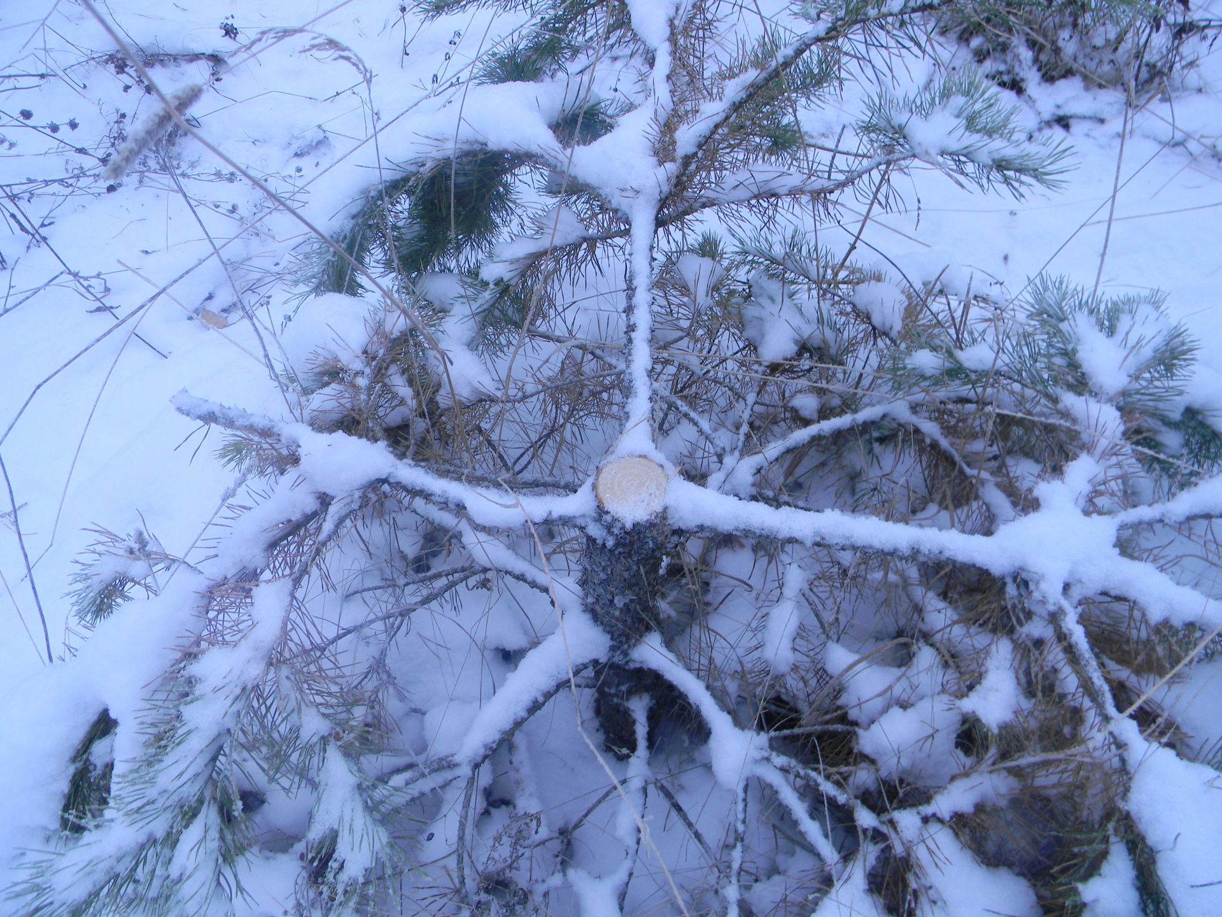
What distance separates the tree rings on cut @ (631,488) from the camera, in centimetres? Approximately 71.1 cm
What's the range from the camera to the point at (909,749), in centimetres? Approximately 84.4 cm
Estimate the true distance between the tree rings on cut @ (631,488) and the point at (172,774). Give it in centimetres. Approximately 44.8 cm
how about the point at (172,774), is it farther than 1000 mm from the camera No
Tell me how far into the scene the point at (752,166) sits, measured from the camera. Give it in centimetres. Approximately 94.2 cm
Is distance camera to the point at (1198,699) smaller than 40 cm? No
